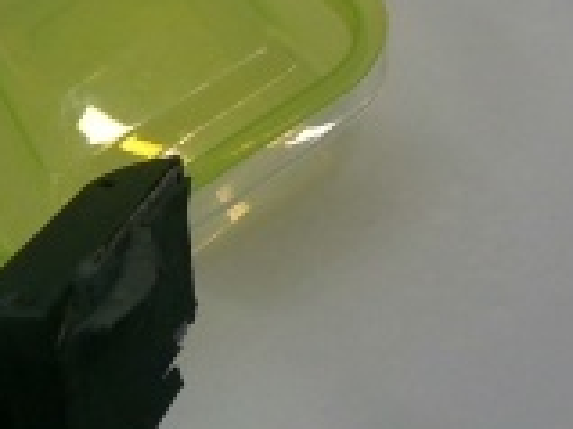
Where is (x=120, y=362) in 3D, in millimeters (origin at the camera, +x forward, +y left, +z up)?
(81, 16, -14)

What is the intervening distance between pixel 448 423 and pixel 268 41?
0.100m

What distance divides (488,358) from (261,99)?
83 mm

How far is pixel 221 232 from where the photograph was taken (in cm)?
22.0

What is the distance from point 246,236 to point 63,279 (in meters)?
0.143

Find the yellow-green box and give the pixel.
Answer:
(88,1)

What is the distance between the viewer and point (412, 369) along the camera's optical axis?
0.192 meters

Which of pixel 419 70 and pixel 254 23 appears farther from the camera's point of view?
pixel 419 70

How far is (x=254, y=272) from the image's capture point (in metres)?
0.213

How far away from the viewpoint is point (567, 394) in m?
0.180

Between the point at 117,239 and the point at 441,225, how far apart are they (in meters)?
0.136

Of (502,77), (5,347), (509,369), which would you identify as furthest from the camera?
(502,77)

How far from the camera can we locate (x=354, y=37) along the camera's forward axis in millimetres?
177

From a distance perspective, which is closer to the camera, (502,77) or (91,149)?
(91,149)

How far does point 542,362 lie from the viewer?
184 millimetres

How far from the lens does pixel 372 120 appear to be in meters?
0.224

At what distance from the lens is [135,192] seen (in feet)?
0.303

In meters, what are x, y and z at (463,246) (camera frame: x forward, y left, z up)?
(0.202, -0.046, -0.008)
